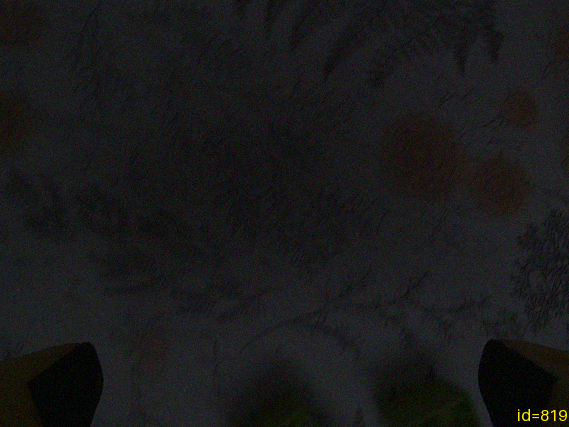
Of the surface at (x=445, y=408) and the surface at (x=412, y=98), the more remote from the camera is the surface at (x=412, y=98).
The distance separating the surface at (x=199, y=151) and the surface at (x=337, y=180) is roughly 6 centimetres.
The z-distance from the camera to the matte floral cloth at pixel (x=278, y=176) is 16 centimetres.
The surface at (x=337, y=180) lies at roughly 17 centimetres from the camera.
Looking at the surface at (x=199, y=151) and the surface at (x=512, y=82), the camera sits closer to the surface at (x=199, y=151).
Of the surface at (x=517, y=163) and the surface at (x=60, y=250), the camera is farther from the surface at (x=517, y=163).
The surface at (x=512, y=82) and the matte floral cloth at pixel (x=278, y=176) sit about 12 centimetres from each other.
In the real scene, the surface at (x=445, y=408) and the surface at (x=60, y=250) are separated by 16 centimetres, point to point.
